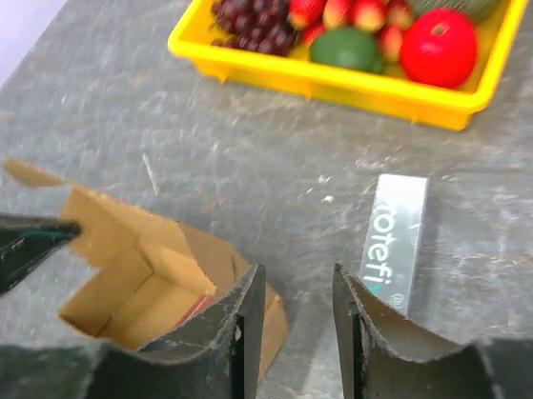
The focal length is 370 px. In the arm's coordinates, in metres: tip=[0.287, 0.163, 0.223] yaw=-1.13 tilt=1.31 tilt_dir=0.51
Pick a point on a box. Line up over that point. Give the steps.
Box: pixel (162, 270)
Going straight down, the gripper lands at: (358, 340)
Gap right in the picture ≈ -0.196 m
Gap up in the picture ≈ 0.077 m
Picture right, in the arm's axes = (cos(yaw), sin(yaw)) = (cos(-1.13), sin(-1.13)) = (0.427, -0.904)
Picture up, in the arm's axes = (-sin(yaw), cos(yaw)) = (0.904, 0.427)
Move = gap right × picture right + gap up × picture up = -0.196 × (0.427, -0.904) + 0.077 × (0.904, 0.427) = (-0.014, 0.210) m
Goal = tip + move = (0.287, 0.163) + (-0.014, 0.210) = (0.273, 0.373) m
Length of the move = √((-0.014)² + 0.210²) = 0.210 m
Already lined up (within 0.02 m)? 0.210 ≥ 0.02, so no
